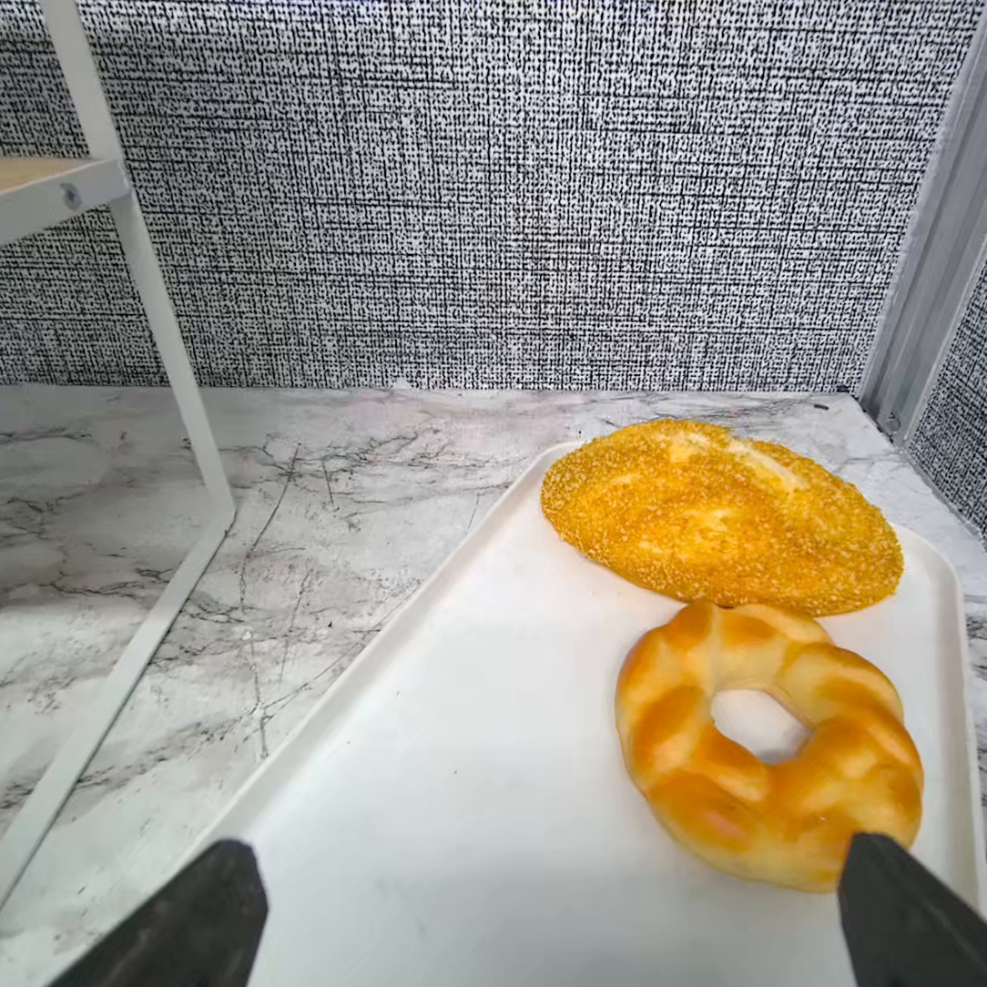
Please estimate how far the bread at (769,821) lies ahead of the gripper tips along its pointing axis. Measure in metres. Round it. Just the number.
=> 0.06
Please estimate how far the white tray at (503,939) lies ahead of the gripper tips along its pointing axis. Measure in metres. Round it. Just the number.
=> 0.05
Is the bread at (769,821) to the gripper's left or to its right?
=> right
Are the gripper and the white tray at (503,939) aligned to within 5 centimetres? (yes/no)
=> No
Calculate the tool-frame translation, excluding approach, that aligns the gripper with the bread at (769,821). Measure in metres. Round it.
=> 0.06 right, 0.07 down
